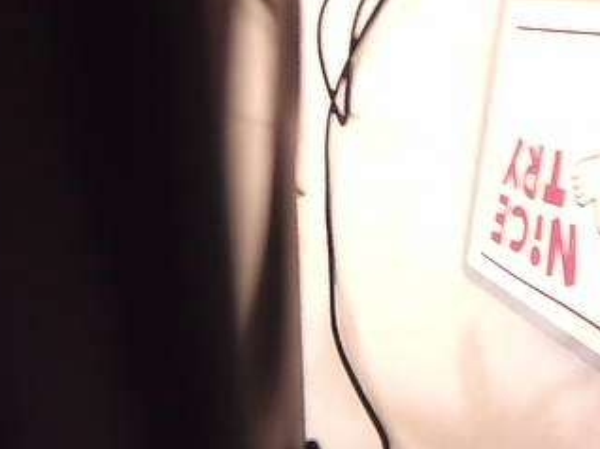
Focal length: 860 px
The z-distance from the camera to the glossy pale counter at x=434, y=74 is 14.7 in.
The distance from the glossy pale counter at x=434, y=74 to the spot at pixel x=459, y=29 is 1.1 in.
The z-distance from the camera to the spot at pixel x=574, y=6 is 9.3 in.
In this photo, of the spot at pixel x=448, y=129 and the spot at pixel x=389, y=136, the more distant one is the spot at pixel x=389, y=136.
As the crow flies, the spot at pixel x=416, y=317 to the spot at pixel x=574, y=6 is 7.1 in.
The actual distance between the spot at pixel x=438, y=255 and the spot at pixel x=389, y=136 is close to 3.2 in.
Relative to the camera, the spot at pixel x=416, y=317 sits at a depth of 15.1 in.
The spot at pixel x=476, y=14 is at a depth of 13.4 in.
